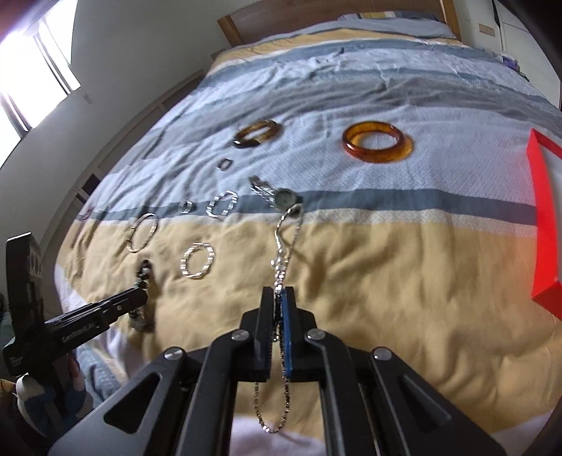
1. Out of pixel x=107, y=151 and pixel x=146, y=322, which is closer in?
Pixel x=146, y=322.
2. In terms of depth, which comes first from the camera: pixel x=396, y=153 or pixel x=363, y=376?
Pixel x=363, y=376.
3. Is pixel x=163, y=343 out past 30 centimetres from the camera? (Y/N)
N.
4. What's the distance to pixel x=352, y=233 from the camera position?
15.7 centimetres.
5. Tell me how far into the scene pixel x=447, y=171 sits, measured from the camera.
15.3 centimetres.
